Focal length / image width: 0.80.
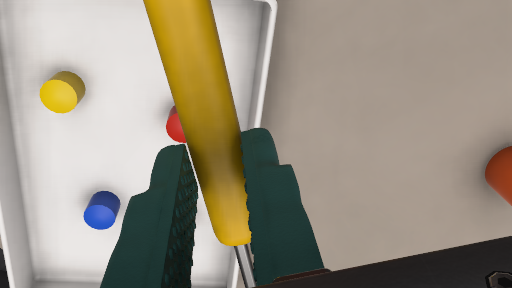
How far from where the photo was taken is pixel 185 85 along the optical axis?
13.2 centimetres

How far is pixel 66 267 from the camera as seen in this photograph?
1.587 ft

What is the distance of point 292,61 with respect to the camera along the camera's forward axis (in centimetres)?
39.8

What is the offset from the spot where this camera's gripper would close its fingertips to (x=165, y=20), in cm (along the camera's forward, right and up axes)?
(-2.9, -1.3, 4.3)

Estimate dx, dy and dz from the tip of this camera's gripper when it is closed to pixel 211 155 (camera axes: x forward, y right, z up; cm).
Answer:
(-0.8, -0.2, 0.2)

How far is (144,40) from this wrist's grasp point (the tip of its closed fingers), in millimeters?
258

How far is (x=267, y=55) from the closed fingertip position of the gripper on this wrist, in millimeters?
208

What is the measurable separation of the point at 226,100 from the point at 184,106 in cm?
1.4

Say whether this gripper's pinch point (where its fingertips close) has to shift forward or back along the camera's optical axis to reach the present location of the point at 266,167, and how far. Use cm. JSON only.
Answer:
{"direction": "back", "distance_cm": 3.2}

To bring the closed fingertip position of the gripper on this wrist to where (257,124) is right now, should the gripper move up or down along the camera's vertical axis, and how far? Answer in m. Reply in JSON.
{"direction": "up", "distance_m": 0.024}

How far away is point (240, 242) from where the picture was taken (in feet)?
0.538

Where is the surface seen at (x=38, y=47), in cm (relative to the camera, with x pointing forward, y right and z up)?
(36.9, -19.6, 8.7)

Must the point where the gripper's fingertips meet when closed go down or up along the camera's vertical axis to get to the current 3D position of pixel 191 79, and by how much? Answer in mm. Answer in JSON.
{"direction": "up", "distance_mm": 27}

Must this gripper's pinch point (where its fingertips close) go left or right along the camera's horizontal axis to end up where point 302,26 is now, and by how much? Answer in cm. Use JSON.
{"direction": "right", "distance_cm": 5.7}

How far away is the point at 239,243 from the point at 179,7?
0.092 m

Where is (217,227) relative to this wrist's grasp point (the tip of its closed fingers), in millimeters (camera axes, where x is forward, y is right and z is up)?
(9, -1, -27)

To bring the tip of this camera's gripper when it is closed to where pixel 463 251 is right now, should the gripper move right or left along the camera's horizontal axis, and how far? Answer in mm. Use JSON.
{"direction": "right", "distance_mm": 46}

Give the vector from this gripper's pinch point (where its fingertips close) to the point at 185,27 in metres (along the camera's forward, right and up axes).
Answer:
(-0.029, -0.007, 0.041)

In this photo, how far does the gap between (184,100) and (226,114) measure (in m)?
0.015

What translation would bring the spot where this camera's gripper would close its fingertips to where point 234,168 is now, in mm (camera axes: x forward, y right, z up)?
(-4, 6, -3)
